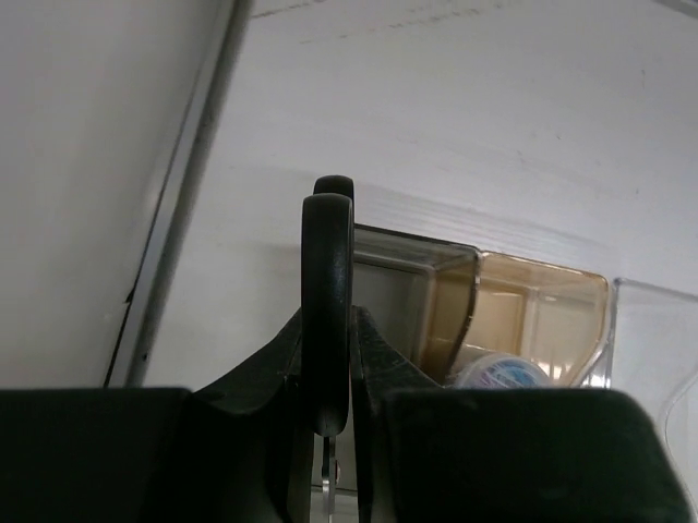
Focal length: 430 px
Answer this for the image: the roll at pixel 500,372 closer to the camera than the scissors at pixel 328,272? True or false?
false
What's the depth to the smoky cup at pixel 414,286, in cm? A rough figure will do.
roughly 28 centimeters
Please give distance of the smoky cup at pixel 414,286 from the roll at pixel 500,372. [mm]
roughly 75 millimeters
